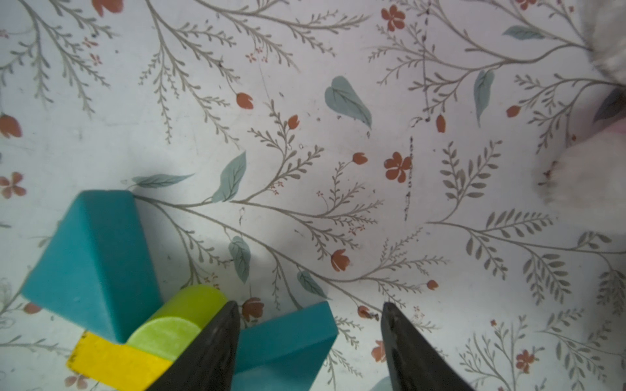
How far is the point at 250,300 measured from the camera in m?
0.119

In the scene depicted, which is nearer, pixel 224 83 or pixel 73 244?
pixel 73 244

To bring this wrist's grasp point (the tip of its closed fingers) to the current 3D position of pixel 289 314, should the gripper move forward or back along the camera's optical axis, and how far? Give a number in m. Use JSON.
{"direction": "forward", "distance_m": 0.023}

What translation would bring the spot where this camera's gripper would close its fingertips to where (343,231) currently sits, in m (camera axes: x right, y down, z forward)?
(0.018, -0.030, 0.030)

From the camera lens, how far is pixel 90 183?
109mm

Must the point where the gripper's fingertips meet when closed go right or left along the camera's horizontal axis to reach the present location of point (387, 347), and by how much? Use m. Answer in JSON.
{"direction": "right", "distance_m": 0.031}

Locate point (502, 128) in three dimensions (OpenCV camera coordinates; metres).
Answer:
(0.121, -0.037, 0.137)

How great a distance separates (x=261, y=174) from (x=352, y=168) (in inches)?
2.03

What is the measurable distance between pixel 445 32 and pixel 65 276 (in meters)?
0.217

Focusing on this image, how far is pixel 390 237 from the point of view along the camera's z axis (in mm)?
129

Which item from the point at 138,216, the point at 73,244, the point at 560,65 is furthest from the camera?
the point at 560,65

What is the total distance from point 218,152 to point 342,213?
2.91 inches

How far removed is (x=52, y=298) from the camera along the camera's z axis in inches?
3.21

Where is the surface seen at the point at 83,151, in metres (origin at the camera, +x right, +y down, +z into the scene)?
(-0.113, -0.019, 0.109)

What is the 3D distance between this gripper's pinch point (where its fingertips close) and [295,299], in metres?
0.028

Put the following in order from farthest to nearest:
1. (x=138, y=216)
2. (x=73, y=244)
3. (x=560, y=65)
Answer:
(x=560, y=65) → (x=138, y=216) → (x=73, y=244)

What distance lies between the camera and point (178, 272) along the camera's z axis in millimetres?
114

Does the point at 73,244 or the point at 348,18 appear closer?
the point at 73,244

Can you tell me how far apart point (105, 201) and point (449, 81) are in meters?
0.188

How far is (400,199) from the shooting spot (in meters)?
0.129

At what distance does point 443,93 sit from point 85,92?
19.4cm

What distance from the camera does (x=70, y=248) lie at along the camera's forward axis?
0.082 metres

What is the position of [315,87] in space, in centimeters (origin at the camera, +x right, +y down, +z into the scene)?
(0.3, -5.5, 12.3)

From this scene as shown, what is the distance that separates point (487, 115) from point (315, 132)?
4.27 inches

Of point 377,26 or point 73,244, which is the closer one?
point 73,244

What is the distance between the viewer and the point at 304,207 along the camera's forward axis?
0.122 meters

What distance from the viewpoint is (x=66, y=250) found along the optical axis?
8.2 centimetres
